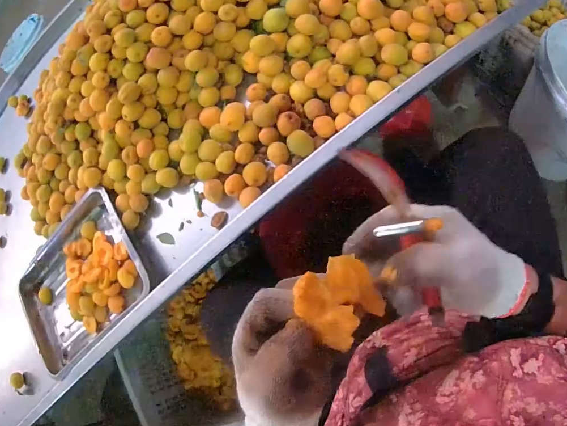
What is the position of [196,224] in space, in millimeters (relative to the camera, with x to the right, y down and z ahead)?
(-144, 17, 564)

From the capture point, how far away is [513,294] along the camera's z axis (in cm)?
22.1

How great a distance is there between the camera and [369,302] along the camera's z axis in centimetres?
23.6

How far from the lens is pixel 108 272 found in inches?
22.05

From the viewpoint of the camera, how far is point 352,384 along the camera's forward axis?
1.271 feet

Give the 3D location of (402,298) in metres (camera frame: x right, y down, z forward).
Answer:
(0.096, 0.068, 0.264)

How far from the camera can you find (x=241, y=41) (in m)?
0.568

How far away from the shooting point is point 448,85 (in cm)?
88.5

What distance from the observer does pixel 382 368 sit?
351 mm

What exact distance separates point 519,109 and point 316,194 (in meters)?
0.629

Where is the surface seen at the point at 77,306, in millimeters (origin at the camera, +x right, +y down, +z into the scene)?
(-404, 174, 576)

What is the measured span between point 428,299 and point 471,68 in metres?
0.843

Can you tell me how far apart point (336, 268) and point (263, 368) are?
0.082 meters

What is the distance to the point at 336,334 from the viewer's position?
0.220 metres

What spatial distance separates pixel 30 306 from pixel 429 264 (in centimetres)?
81.0

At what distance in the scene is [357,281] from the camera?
0.742 feet
